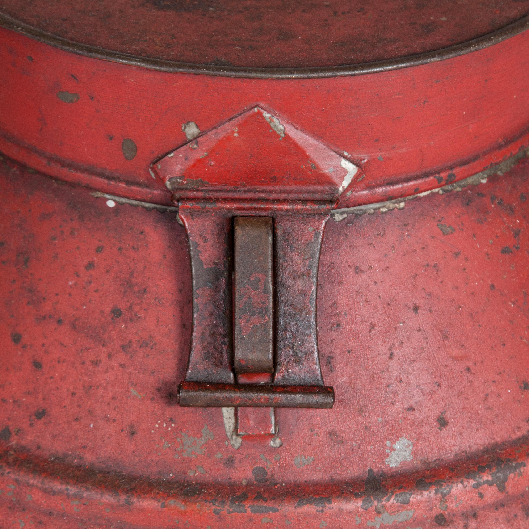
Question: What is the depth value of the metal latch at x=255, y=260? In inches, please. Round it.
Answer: Depth: 6 in.

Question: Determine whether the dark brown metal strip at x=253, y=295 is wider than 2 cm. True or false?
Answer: false

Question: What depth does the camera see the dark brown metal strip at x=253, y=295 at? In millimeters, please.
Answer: The depth is 151 mm.

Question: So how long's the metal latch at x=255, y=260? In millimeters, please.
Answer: Roughly 63 mm.

